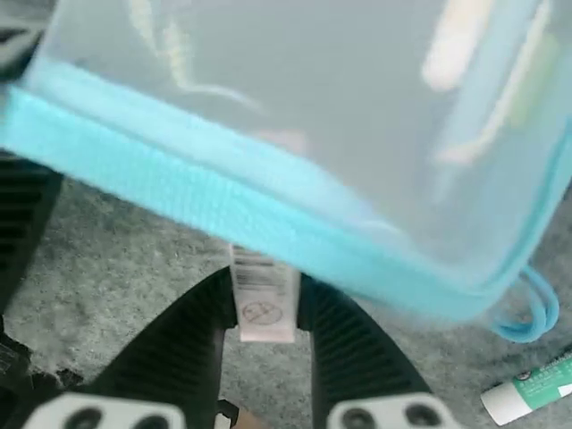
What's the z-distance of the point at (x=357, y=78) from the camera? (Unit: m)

~0.143 meters

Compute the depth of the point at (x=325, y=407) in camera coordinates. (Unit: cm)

~7.9 centimeters

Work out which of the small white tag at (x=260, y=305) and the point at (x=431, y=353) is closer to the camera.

the small white tag at (x=260, y=305)

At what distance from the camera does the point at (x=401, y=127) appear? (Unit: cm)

~15.0 centimeters

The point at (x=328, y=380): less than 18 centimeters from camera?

yes

